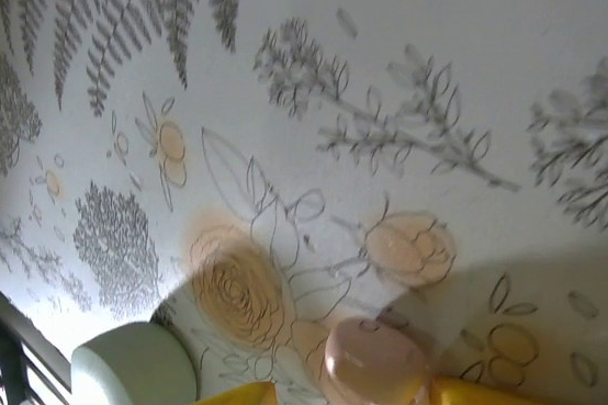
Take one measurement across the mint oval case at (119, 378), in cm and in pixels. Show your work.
Real size ≈ 4.3 cm
Endpoints: (72, 396), (187, 353)
Apparent size = √((187 - 72)² + (396 - 353)²) = 123 px
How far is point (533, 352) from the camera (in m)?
0.077
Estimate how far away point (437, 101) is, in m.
0.073
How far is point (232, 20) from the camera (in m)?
0.092
